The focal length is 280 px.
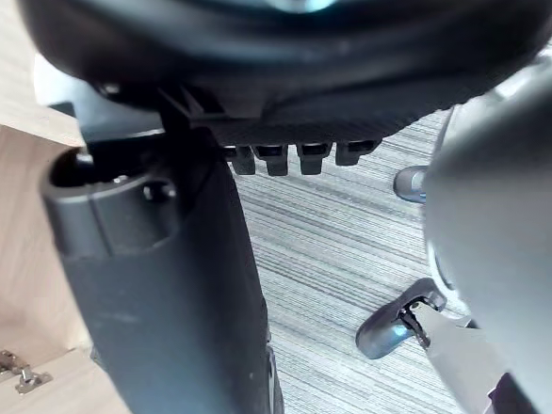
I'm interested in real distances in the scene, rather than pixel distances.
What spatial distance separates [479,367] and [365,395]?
16.32 inches

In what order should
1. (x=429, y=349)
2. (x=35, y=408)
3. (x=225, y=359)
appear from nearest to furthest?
(x=225, y=359) < (x=429, y=349) < (x=35, y=408)

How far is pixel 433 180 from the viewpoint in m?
0.094

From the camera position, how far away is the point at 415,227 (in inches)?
21.19

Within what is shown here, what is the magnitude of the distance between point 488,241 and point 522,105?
3.4 cm

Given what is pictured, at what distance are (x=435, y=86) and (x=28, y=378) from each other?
72.5cm

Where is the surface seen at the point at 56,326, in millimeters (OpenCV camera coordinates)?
(-467, 256, 605)

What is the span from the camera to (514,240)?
0.064 metres

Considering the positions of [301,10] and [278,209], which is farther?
[278,209]

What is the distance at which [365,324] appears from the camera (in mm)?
541

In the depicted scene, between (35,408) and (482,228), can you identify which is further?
(35,408)

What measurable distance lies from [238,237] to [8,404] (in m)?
0.645

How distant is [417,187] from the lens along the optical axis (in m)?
0.515

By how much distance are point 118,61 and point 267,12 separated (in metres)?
0.025

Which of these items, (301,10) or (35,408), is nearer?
(301,10)

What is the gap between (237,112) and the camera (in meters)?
0.061

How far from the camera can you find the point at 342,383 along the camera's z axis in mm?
550

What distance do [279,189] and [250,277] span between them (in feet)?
1.729

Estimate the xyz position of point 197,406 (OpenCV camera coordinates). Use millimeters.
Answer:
(-17, 44, 62)

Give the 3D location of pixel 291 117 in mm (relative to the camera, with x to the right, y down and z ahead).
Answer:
(4, -20, 64)

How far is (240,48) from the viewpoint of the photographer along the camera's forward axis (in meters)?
0.045

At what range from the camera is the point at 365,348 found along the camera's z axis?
1.724 feet

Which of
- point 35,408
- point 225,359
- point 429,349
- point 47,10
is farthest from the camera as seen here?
point 35,408
